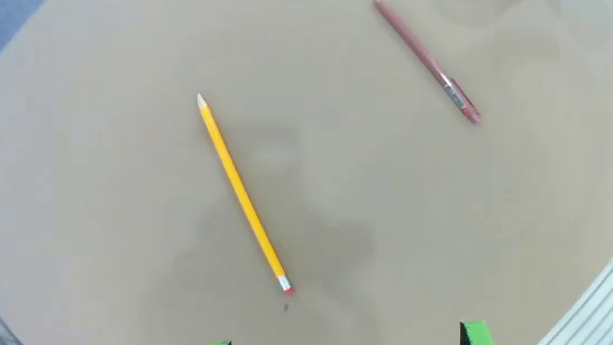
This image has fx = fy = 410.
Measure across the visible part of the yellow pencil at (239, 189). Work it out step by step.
Actual size ≈ 18.4 cm
Opposite edges: (197, 97), (288, 295)
Apparent size = √((288 - 197)² + (295 - 97)²) = 218 px
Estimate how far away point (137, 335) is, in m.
0.334
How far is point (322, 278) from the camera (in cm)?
35.2
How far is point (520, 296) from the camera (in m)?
0.386
